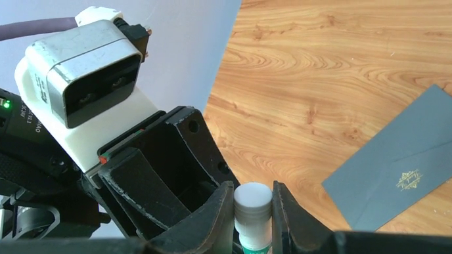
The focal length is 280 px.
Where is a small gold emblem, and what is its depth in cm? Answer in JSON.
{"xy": [410, 180], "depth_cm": 38.6}
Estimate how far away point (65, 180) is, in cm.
21.5
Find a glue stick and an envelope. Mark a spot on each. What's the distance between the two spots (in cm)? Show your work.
Glue stick: pixel (253, 193), depth: about 14.1 cm
Envelope: pixel (437, 137), depth: about 37.3 cm
Gap in the image plane: about 25.1 cm
Depth gap = 37.3 - 14.1 = 23.2 cm
Total distance = sqrt(gap in the image plane^2 + depth gap^2) = sqrt(25.1^2 + 23.2^2) = 34.2 cm
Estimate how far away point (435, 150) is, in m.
0.372
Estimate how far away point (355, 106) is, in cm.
46.1
